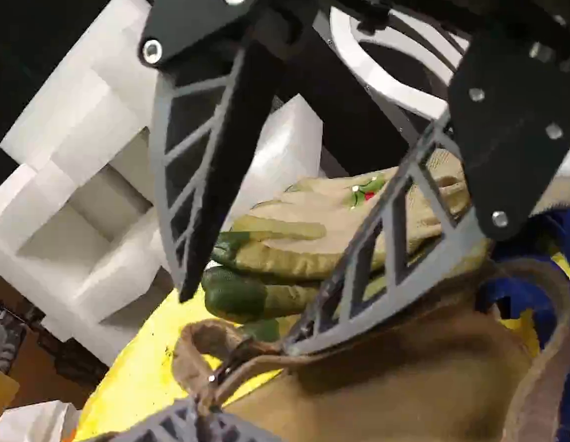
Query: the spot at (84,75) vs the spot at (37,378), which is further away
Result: the spot at (37,378)
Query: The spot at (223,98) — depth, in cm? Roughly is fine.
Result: roughly 12 centimeters
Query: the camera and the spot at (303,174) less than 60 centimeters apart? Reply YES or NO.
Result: NO
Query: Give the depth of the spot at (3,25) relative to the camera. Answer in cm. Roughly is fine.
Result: roughly 105 centimeters
